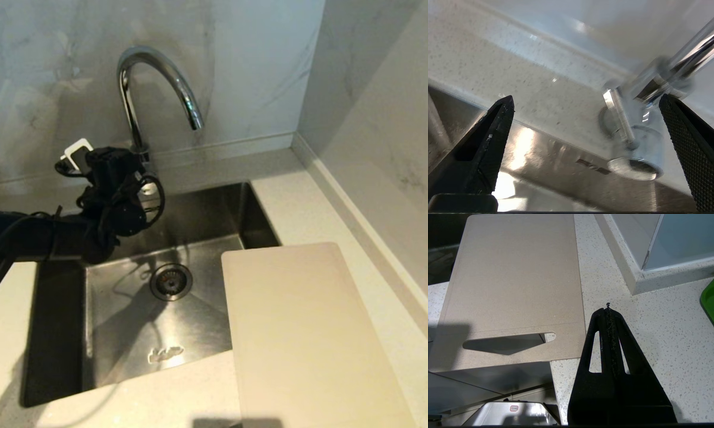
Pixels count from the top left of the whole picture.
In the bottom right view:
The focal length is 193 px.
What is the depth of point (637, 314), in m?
0.345
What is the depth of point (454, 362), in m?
0.293
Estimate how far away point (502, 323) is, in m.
0.332
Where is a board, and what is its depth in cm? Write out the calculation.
Pixel: (516, 282)
Endpoints: (446, 294), (580, 281)
Apparent span = sqrt((580 - 446)^2 + (294 - 281)^2) = 135 px
Real span ≈ 26.2 cm
Depth = focal length * real span / apparent span = 193 * 26.2 / 135 = 37.5 cm
